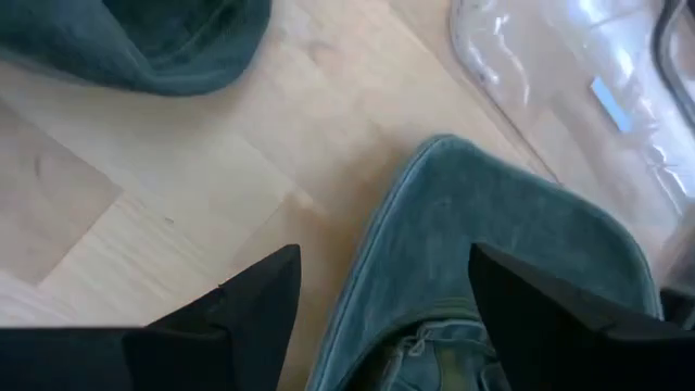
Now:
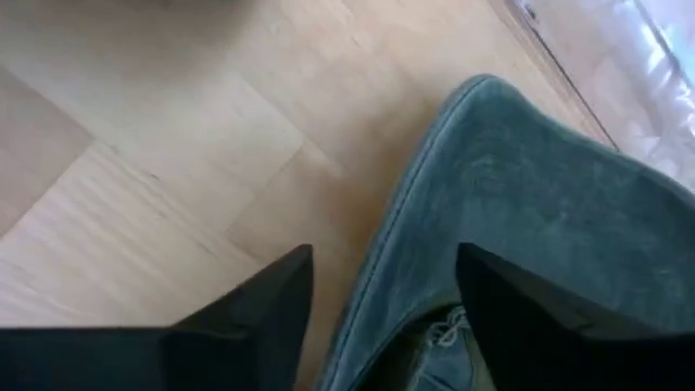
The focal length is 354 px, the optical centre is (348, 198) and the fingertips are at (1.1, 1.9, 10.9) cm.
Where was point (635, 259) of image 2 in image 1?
[575, 278]
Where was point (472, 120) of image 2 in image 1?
[432, 170]
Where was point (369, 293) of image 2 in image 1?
[348, 314]
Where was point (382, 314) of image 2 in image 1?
[360, 330]
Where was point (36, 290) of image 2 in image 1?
[72, 318]
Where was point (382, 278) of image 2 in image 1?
[358, 301]
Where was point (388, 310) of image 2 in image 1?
[364, 327]
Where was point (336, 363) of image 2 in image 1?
[322, 371]
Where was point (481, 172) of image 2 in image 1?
[441, 210]
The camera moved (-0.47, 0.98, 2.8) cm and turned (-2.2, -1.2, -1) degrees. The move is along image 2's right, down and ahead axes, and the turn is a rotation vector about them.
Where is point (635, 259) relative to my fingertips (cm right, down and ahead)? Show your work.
In image 1: (575, 278)
Lens distortion: small
With the camera's turn undone = (575, 278) rotated by (2.2, 1.2, 1) degrees = (582, 269)
Disparity in x = 582 - 635 = -53 px
Pixels from centre = 582 - 348 = 234 px
Depth = (focal length * move right - pixels from centre * move ahead) / disparity = (354 * (-0.47) - 234 * 2.8) / (-53) = (-166.38 - 655.2) / (-53) = -821.58 / (-53) = 15.5 cm
Right of the camera: about 12.8 cm
Down from the camera: about 2.7 cm
Offset = (right, down, depth) - fingertips = (12.8, 2.7, 15.5) - (1.1, 1.9, 10.9) = (11.7, 0.8, 4.6) cm
Between the fingers? no
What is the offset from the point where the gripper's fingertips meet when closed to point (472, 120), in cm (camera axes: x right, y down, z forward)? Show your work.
In image 1: (432, 170)
Lens distortion: small
With the camera's turn undone = (432, 170) rotated by (2.2, 1.2, 1) degrees = (441, 158)
Disparity in y = 158 - 120 = 38 px
Pixels from centre = 158 - 198 = -40 px
Depth = (focal length * move down - pixels from centre * move ahead) / disparity = (354 * 0.98 - (-40) * 2.8) / 38 = (346.92 - (-112)) / 38 = 458.92 / 38 = 12.1 cm
Right of the camera = (x - centre x) * depth / focal length = (472 - 348) * 12.1 / 354 = 4.2 cm
Down from the camera = (y - centre y) * depth / focal length = (120 - 198) * 12.1 / 354 = -2.7 cm
Offset = (right, down, depth) - fingertips = (4.2, -2.7, 12.1) - (1.1, 1.9, 10.9) = (3.1, -4.6, 1.2) cm
Between the fingers? no
